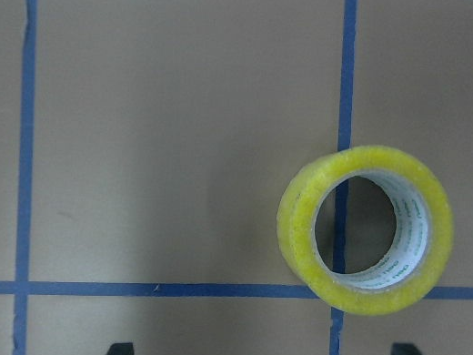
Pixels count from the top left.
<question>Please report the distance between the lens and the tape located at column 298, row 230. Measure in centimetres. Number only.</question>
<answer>26.4</answer>
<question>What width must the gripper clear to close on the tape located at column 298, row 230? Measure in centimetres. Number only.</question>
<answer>11.6</answer>
